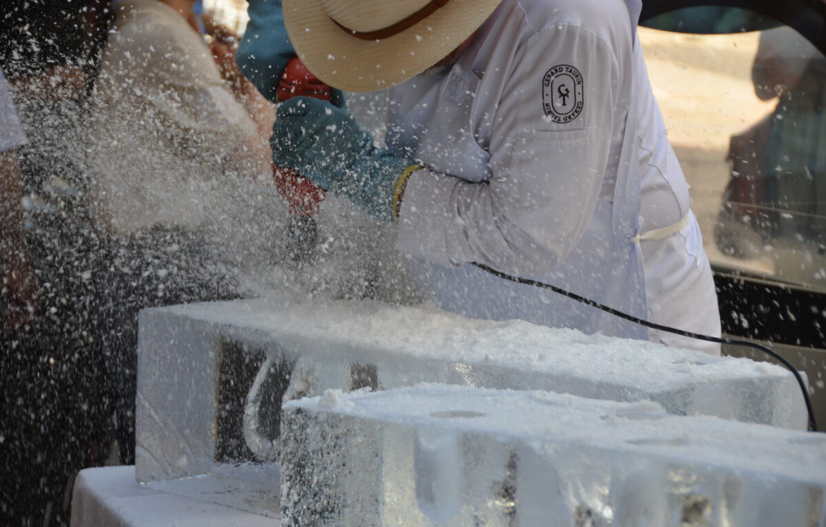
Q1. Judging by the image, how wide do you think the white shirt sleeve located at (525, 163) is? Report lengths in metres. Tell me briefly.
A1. Around 0.17 meters across.

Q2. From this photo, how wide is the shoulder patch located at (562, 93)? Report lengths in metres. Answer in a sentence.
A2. I'd put it at 0.05 meters.

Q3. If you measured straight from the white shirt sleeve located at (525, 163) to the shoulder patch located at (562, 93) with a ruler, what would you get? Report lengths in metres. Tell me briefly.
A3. Close to 0.11 meters.

